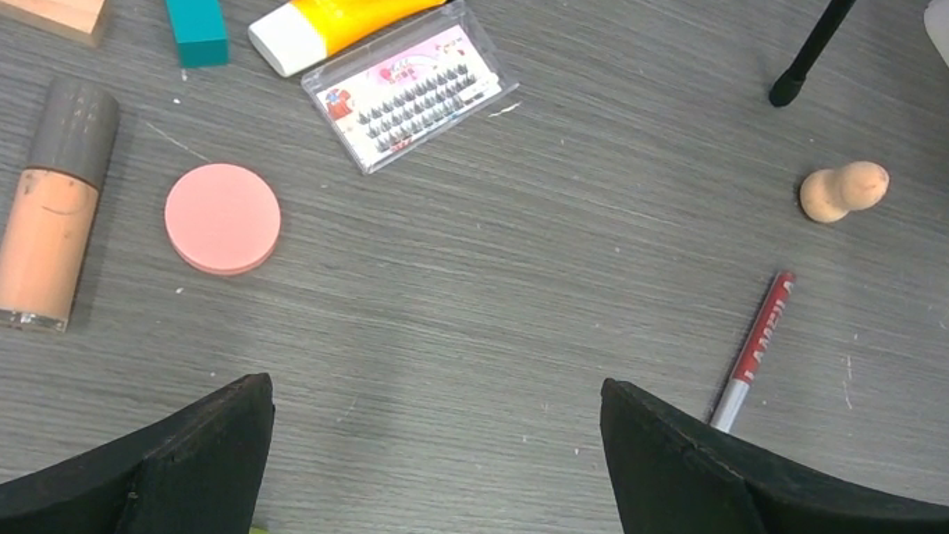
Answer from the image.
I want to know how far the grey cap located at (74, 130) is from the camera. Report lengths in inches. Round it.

Roughly 11 inches from the viewpoint.

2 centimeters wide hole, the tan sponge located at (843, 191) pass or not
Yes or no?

No.

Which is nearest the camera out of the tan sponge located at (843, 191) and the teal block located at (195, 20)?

I'd say the teal block.

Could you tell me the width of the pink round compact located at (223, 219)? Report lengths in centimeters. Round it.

Something like 5 centimeters.

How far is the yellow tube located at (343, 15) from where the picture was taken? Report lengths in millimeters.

About 330 millimeters from the camera.

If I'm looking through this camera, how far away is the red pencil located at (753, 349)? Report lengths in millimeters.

Looks like 398 millimeters.

